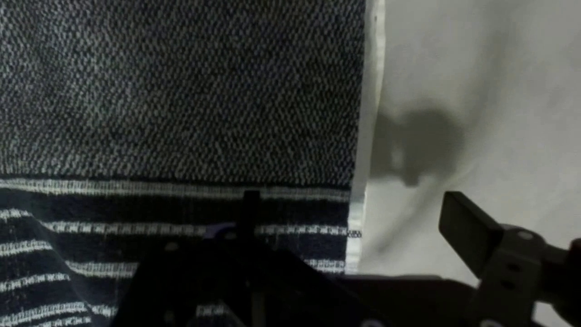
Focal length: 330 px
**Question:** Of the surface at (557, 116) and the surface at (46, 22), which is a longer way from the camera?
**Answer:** The surface at (557, 116) is the farther one.

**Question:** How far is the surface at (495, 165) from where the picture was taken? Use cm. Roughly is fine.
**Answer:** It's about 20 centimeters away.

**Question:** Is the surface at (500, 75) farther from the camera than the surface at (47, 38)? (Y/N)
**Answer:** Y

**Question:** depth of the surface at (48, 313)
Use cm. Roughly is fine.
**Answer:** It's 18 centimeters away.

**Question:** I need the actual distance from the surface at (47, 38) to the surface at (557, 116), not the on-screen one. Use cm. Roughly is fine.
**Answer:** Around 28 centimeters.

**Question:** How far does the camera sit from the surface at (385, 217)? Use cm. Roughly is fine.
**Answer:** It's roughly 20 centimeters from the lens.

